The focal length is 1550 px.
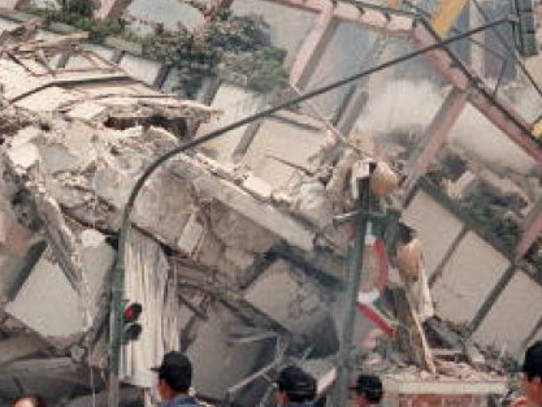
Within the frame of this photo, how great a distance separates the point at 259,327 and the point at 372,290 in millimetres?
1951

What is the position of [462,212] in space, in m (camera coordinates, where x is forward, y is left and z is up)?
(22.80, -2.83, -0.13)

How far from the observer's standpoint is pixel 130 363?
18.7 meters

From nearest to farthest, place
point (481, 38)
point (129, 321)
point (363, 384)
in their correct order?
point (363, 384)
point (129, 321)
point (481, 38)

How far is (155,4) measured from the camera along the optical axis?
44.8m

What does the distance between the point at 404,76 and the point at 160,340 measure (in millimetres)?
15677

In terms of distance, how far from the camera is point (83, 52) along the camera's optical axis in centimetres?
2298

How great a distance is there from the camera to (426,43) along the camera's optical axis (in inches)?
932

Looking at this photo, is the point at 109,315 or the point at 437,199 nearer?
the point at 109,315

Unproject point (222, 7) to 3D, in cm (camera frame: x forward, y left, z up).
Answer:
(2465, 76, 312)

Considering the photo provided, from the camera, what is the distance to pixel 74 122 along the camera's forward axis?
19.1 m

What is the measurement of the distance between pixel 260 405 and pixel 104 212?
3479mm

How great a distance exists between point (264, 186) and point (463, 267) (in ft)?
14.2

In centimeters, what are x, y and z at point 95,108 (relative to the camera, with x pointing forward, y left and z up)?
(1976, 223, 121)

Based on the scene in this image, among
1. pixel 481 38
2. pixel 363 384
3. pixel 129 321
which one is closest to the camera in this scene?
pixel 363 384

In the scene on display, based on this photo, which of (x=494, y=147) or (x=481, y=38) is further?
(x=481, y=38)

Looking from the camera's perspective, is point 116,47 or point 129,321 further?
point 116,47

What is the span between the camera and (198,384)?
2019cm

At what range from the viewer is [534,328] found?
77.3 ft

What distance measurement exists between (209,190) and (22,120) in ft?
8.05

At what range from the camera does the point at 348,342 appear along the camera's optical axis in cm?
1818

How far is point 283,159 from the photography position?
21.1 metres

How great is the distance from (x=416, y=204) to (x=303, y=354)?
10.7ft
